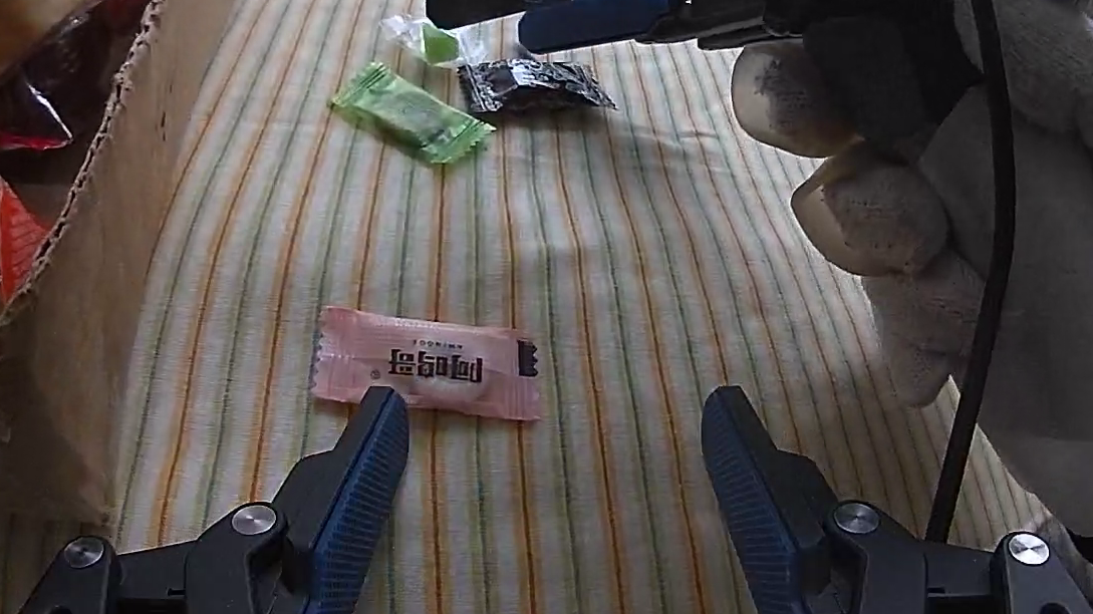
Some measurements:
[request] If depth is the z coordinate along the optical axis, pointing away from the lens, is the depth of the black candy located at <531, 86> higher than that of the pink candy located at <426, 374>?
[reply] Yes.
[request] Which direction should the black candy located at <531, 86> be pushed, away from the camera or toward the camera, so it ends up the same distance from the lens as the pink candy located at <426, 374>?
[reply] Toward the camera.
